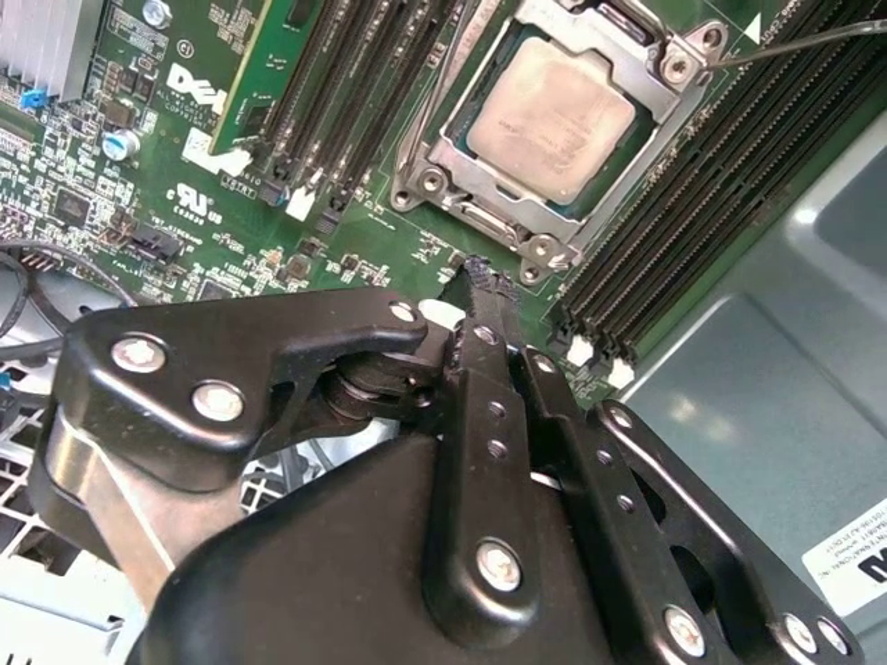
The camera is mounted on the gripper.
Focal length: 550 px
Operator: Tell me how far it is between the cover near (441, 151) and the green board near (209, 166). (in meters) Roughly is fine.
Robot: 0.08m
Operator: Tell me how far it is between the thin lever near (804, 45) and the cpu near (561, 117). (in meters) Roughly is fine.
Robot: 0.06m
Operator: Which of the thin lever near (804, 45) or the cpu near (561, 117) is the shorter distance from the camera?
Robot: The thin lever
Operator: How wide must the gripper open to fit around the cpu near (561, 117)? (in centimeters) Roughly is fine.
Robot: 4cm
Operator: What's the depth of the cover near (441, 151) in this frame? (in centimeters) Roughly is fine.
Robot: 18cm
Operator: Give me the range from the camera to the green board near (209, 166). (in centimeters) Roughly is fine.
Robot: 19cm
